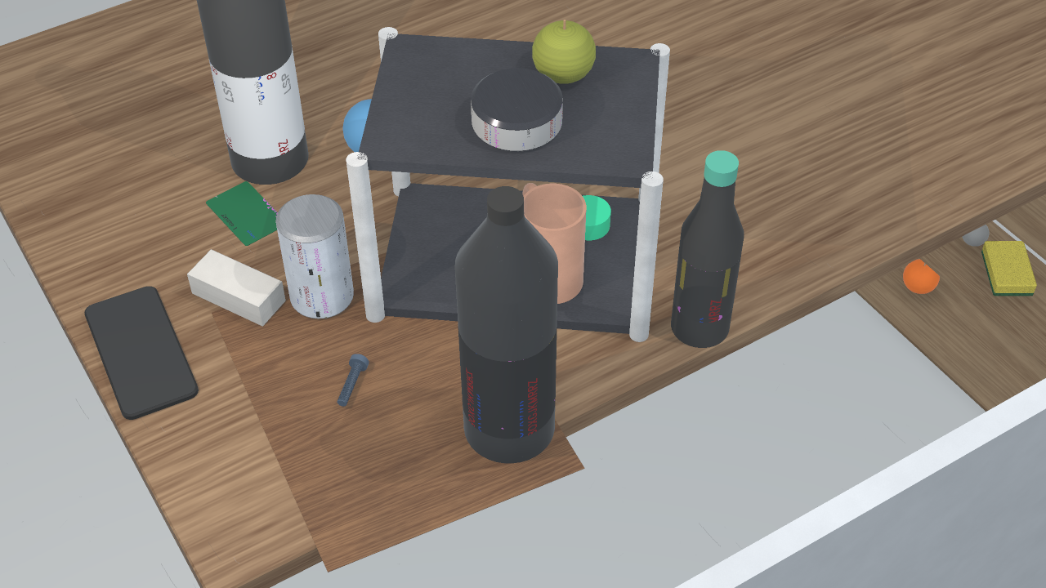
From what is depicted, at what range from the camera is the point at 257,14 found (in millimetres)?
1486

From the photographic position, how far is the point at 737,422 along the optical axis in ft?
7.953

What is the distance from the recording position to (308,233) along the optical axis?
143.9cm

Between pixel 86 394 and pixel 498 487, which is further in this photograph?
pixel 86 394

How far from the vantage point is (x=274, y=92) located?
156.6 cm

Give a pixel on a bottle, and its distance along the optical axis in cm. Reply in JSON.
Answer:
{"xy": [708, 258], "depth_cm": 140.0}

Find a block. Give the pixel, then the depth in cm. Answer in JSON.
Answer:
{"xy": [236, 287], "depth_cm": 151.1}

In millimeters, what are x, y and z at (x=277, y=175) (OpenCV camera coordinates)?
(-273, -132, 1650)

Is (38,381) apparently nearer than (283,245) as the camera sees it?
No

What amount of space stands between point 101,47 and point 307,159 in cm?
33.6

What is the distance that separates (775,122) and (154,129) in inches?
28.32

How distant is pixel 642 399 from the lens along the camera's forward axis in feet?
8.056

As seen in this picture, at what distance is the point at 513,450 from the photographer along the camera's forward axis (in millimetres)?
1392

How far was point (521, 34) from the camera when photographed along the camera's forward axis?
1.828 m

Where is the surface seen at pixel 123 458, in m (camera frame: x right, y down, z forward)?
(-0.640, 0.264, 2.382)

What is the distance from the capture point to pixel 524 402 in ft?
4.394

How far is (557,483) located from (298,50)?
2.846 ft

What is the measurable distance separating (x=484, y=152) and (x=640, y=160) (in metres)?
0.144

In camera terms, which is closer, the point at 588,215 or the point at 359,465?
the point at 359,465
